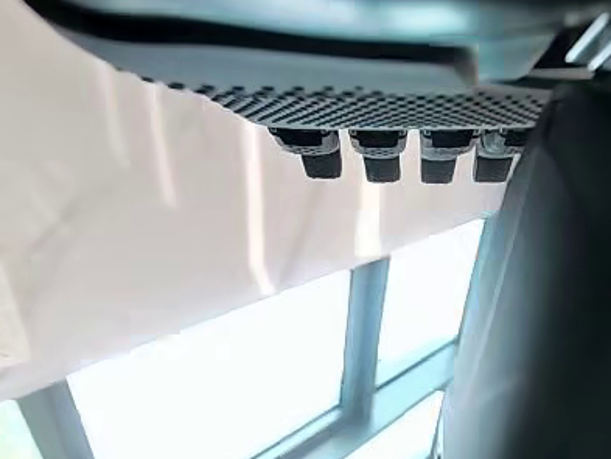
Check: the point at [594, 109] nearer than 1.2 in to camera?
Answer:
No
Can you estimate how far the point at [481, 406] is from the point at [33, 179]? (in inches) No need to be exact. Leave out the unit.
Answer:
37
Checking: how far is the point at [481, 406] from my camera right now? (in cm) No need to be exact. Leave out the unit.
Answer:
6
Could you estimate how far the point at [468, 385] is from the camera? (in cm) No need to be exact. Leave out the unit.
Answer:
6
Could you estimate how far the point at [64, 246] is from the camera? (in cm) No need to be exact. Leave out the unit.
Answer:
95
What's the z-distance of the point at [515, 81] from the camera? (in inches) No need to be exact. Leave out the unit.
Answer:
2
